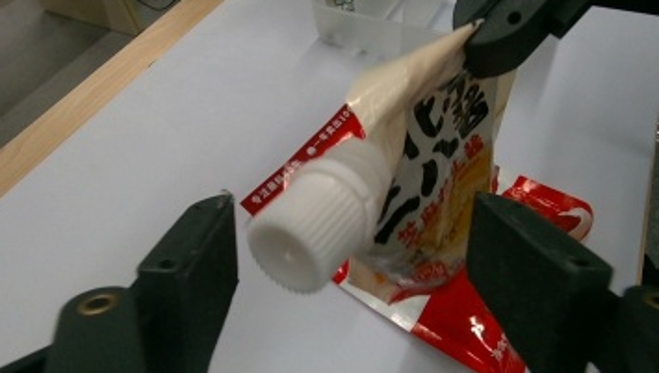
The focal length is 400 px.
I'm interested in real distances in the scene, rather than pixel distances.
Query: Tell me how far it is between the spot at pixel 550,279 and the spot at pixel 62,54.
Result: 1882 millimetres.
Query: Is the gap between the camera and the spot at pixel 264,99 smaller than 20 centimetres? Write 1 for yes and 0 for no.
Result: 0
